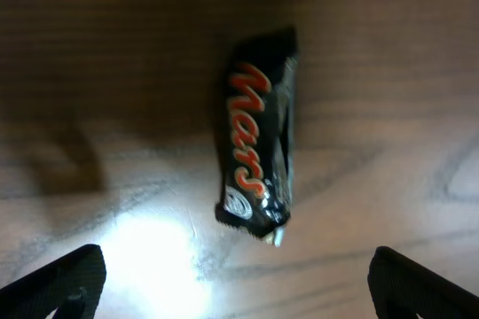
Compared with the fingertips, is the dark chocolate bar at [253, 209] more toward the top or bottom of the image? top
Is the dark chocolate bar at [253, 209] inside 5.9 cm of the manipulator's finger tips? yep
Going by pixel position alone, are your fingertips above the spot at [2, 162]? nope
